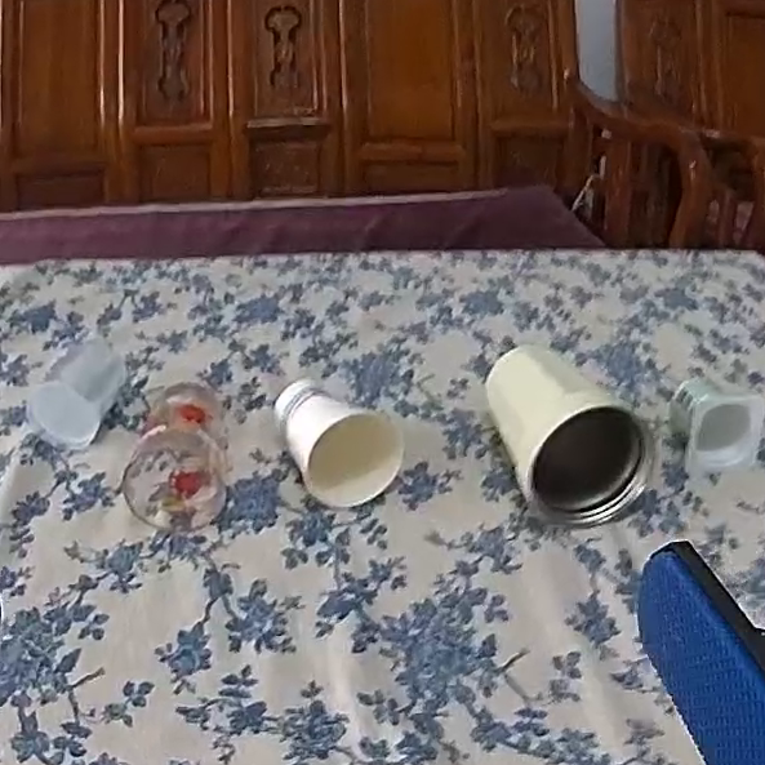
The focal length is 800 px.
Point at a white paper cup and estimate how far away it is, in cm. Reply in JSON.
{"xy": [336, 441], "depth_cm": 51.1}
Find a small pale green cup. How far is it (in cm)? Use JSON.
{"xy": [719, 421], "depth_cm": 53.5}
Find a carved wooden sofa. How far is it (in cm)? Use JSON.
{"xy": [196, 103], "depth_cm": 152.2}
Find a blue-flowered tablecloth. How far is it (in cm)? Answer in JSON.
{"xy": [323, 679], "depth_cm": 39.6}
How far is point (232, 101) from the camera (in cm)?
152.0
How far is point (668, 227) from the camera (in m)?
1.10
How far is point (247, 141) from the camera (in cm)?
153.2
